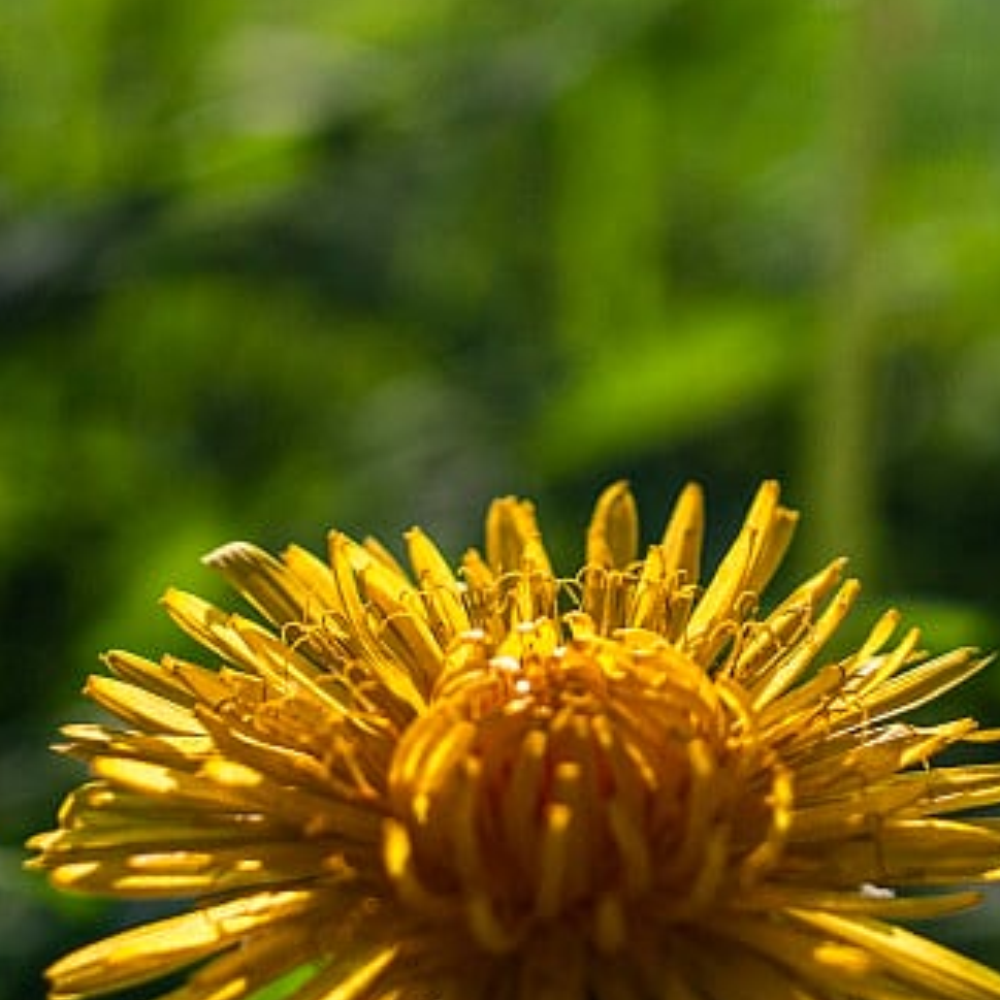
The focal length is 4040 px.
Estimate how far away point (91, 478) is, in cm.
27.7
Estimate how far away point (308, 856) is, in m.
0.14
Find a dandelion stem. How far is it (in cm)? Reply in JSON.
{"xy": [865, 100], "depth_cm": 26.3}
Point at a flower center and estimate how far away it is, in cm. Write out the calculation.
Pixel: (580, 787)
Edge pixels: (391, 800), (787, 775)
Span in pixels = sqrt((787 - 391)^2 + (800 - 775)^2) = 397 px
Real span: about 1.4 cm
Distance from the camera = focal length * real span / span in pixels = 4040 * 1.4 / 397 = 14.2 cm
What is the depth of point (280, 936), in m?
0.14
